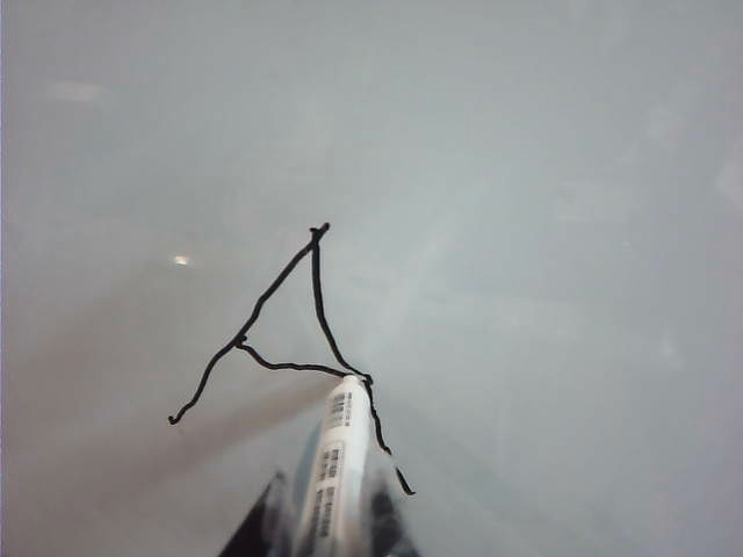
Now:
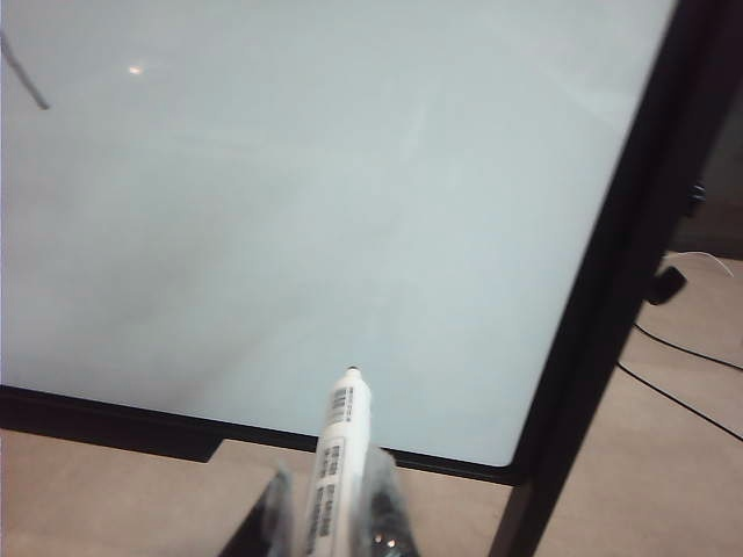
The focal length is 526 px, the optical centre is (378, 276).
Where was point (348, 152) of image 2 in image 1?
out of view
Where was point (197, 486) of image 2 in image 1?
out of view
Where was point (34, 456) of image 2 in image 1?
out of view
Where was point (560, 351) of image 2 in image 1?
out of view
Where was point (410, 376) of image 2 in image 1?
out of view
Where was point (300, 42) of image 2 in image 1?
out of view
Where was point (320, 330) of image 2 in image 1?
out of view
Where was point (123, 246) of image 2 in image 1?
out of view
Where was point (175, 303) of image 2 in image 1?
out of view
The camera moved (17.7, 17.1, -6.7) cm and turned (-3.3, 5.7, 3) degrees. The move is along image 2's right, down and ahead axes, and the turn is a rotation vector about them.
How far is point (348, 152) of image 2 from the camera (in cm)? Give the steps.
Match in image 1: out of view, so can't triangulate
Depth ≈ 28.6 cm
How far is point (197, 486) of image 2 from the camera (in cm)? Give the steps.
Match in image 1: out of view, so can't triangulate
Depth ≈ 112.7 cm
